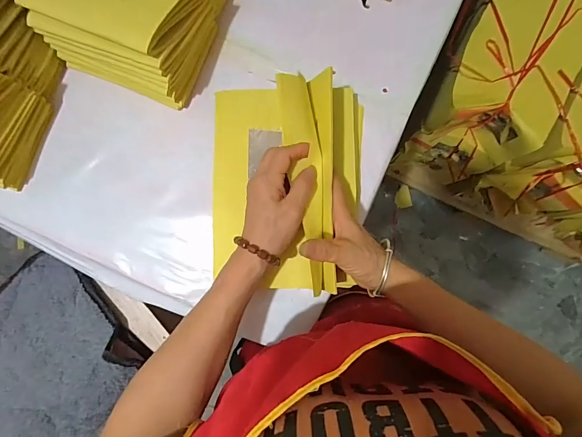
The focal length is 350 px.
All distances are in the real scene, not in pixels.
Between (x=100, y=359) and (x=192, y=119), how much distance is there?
44.4cm

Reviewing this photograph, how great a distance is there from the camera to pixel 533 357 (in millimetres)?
286

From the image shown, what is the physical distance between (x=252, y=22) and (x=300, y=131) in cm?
20.1

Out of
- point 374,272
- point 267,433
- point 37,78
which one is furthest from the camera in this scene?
point 37,78

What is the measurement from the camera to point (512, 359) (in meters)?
0.29

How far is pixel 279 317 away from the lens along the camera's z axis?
427 mm

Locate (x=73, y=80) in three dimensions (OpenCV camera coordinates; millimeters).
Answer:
(-284, -180, 456)

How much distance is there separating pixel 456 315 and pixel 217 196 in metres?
0.27

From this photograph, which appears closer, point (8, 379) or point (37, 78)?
point (37, 78)

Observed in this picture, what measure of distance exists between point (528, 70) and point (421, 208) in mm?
656

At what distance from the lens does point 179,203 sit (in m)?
0.45

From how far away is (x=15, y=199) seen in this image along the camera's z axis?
1.474ft

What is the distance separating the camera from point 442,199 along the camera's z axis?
4.196ft

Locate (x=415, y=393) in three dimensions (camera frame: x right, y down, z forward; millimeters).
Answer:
(70, 99, 196)

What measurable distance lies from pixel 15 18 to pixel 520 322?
157.5 centimetres

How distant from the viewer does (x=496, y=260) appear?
1.31 meters

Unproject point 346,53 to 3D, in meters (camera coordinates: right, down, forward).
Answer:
(0.072, -0.212, 0.450)

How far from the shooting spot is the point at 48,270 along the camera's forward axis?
2.120 feet

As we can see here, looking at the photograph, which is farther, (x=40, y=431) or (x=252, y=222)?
(x=40, y=431)

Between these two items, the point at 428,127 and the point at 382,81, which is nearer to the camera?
the point at 382,81

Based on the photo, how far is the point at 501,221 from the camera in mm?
1204

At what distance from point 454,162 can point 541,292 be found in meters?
0.72

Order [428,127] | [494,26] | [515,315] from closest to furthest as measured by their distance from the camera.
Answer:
[494,26]
[428,127]
[515,315]
